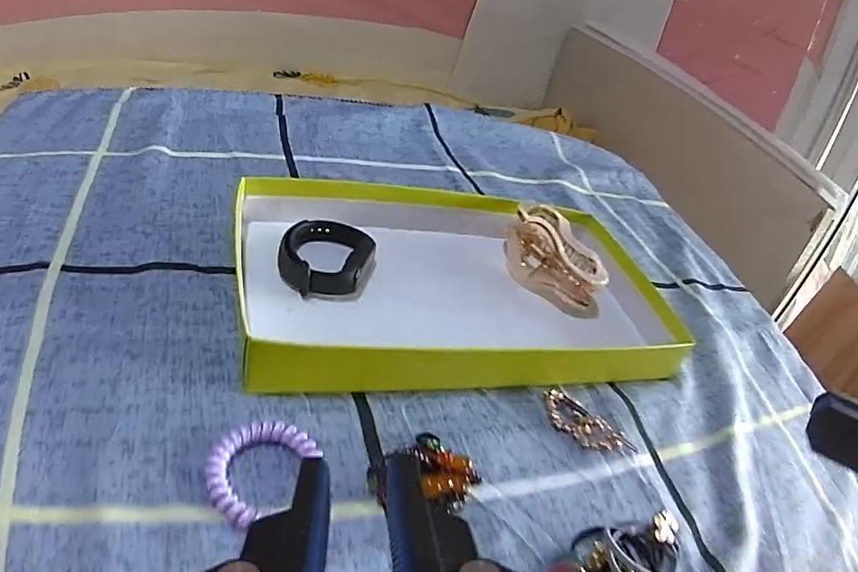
width across the black wristband: 0.055 meters
distance camera to the yellow box at <437, 289>: 0.325 meters
